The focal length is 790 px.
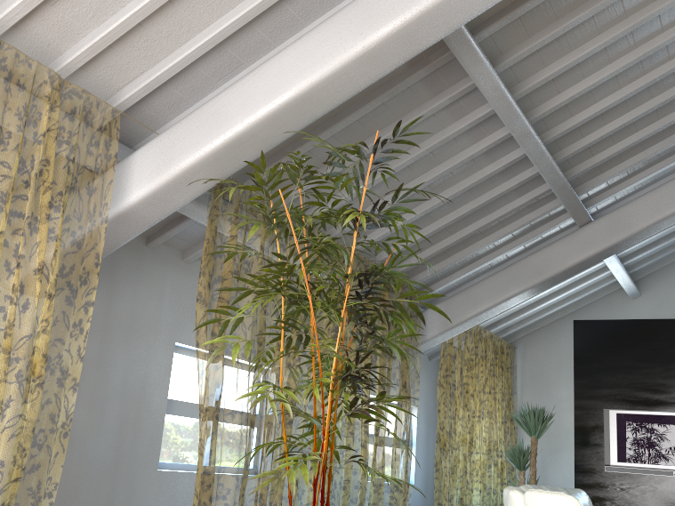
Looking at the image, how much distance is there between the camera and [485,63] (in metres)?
4.81

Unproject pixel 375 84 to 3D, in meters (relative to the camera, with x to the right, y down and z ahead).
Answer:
(0.25, -1.09, 5.06)

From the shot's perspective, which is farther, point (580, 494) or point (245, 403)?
point (245, 403)

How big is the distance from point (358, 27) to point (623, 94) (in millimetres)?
3078

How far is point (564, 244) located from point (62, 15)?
5281 mm

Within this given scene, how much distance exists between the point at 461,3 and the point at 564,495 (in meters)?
2.30

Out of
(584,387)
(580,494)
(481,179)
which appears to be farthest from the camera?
(584,387)

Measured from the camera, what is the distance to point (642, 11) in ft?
17.4

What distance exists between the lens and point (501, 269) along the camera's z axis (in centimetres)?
846

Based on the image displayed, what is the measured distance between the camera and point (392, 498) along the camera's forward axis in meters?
14.5

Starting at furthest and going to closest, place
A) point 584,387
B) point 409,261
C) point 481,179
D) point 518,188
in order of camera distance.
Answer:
point 584,387, point 409,261, point 518,188, point 481,179

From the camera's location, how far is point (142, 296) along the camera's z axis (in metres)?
5.65

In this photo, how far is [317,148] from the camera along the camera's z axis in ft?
17.9

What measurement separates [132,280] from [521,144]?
2995 mm

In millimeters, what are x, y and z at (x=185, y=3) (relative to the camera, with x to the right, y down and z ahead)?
(-773, -1270, 3964)

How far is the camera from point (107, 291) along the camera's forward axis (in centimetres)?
534

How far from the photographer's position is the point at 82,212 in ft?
29.0

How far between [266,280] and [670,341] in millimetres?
6213

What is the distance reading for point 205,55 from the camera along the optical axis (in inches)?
171

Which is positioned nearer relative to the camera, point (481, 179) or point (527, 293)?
point (481, 179)

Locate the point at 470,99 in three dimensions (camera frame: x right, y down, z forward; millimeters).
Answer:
(937, -1089, 5564)

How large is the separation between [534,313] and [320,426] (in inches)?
279

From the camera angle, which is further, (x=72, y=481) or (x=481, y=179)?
(x=481, y=179)
